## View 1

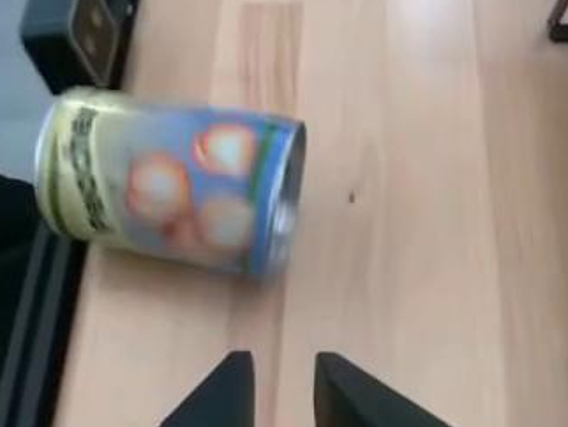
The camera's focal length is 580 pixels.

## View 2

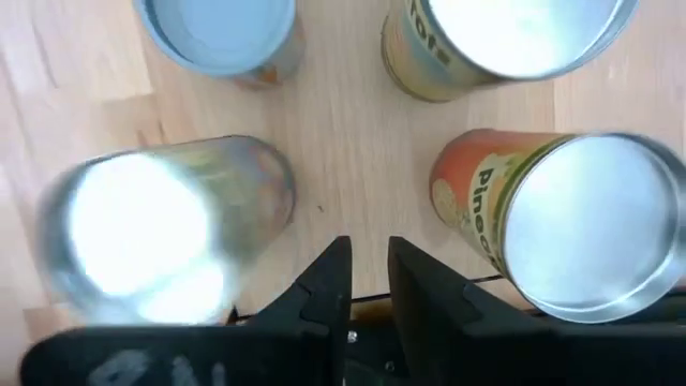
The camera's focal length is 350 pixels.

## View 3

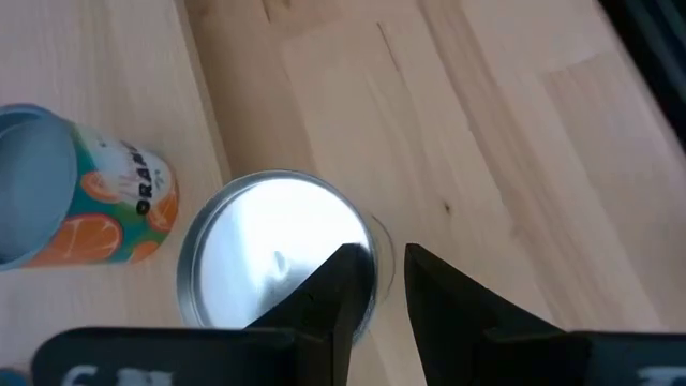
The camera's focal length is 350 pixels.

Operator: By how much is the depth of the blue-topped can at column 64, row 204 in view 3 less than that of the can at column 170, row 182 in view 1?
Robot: 4 inches
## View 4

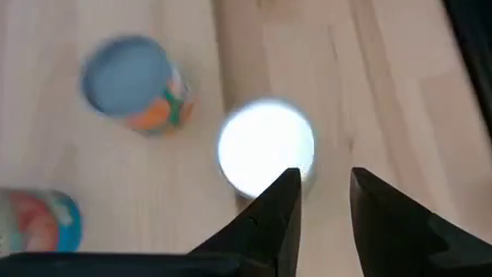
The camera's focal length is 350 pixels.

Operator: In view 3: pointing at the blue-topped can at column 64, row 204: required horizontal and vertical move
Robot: Left 4 inches / up 0 inches
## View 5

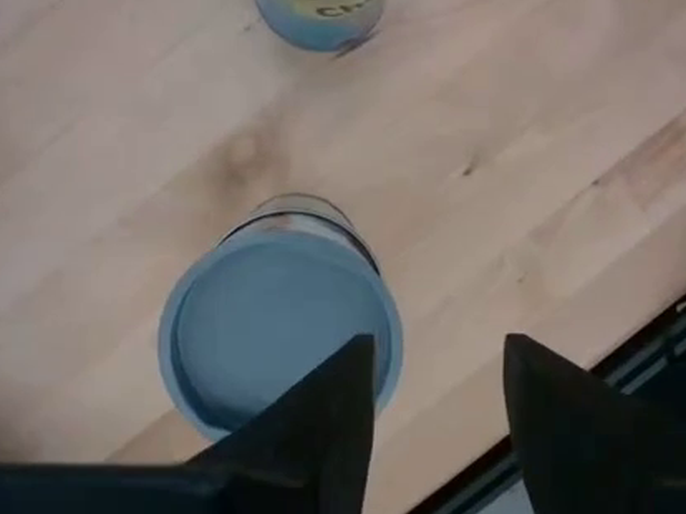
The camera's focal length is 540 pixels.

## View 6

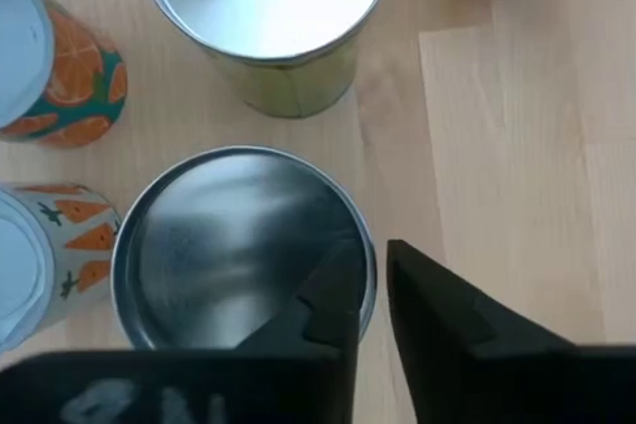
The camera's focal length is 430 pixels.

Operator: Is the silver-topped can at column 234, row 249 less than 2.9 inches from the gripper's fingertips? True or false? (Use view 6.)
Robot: True
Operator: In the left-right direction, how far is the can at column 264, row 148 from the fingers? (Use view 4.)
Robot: Left 1 inch
